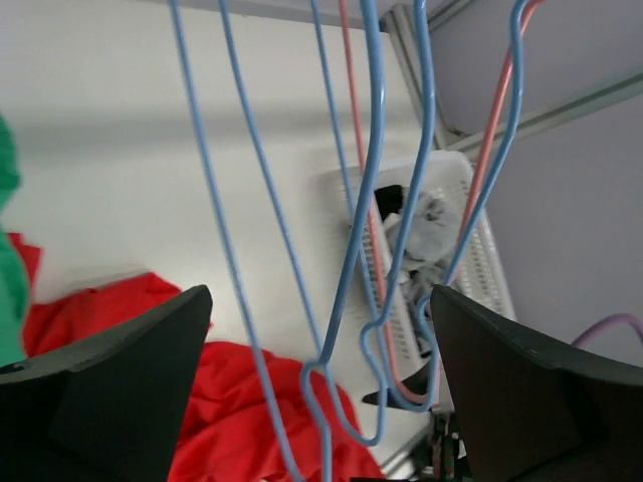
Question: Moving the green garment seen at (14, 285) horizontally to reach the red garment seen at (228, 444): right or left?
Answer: right

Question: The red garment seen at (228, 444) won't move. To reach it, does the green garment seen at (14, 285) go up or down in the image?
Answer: down

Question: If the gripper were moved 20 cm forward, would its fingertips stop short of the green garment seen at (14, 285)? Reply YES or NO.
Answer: NO.

